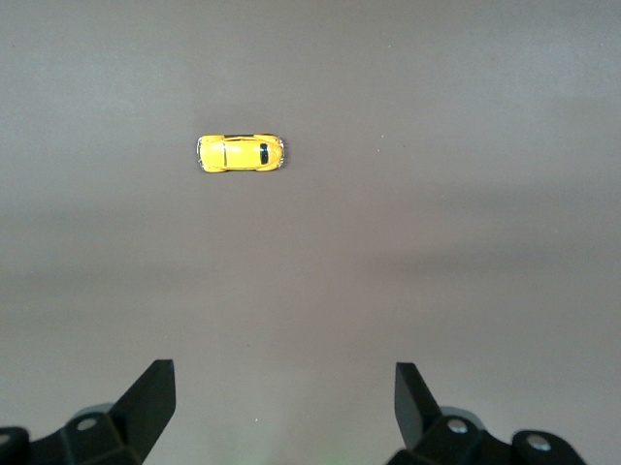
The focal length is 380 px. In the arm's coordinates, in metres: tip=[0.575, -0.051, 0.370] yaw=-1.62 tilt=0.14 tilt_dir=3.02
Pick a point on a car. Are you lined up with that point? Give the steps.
Car: pixel (241, 154)
Where the gripper would land: (304, 210)
Offset right in the picture ≈ -0.078 m
Offset up in the picture ≈ 0.078 m
Picture right, in the arm's axes = (cos(yaw), sin(yaw)) = (cos(-1.62), sin(-1.62)) = (-0.049, -0.999)
Picture up, in the arm's axes = (-sin(yaw), cos(yaw)) = (0.999, -0.049)
Move = offset right · picture right + offset up · picture up = -0.078 · (-0.049, -0.999) + 0.078 · (0.999, -0.049) = (0.082, 0.074) m
New position = tip + move = (0.575, -0.051) + (0.082, 0.074) = (0.657, 0.023) m
Length of the move = √(0.082² + 0.074²) = 0.110 m
Lined up (within 0.02 m)? 0.110 ≥ 0.02, so no
